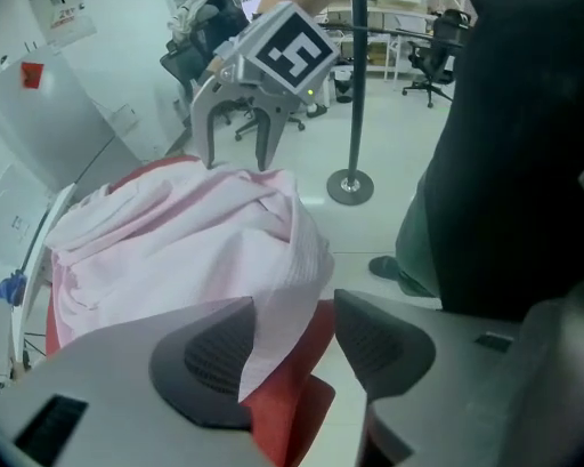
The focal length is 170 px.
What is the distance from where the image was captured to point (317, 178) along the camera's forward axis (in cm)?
105.9

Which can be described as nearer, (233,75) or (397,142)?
(233,75)

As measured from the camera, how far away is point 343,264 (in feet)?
2.592

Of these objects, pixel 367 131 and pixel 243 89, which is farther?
pixel 367 131

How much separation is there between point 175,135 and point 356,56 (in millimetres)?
2084

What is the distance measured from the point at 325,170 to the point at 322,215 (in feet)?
1.160

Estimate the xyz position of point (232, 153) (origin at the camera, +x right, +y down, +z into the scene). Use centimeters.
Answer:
(-55.0, -71.6, 140.3)

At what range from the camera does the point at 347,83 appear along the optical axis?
126.4cm

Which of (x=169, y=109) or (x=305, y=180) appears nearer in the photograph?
(x=305, y=180)

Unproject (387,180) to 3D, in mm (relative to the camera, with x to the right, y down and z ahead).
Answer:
(593, -315, 946)

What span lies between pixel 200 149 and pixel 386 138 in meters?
1.419

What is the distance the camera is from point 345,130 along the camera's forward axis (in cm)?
124.4

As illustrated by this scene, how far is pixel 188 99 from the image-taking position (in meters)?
1.715

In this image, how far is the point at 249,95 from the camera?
0.145 m

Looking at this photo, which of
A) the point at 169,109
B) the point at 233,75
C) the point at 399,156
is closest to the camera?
the point at 233,75

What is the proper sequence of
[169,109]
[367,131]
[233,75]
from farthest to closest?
1. [169,109]
2. [367,131]
3. [233,75]

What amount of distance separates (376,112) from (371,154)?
2.296ft

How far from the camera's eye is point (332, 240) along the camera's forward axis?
0.853m

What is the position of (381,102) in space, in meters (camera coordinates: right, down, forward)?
(0.970, -1.384, 1.387)

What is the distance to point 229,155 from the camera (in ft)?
4.573

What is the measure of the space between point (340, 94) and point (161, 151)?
2024 millimetres

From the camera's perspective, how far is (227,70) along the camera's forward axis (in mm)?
116

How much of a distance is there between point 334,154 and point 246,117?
4.306ft
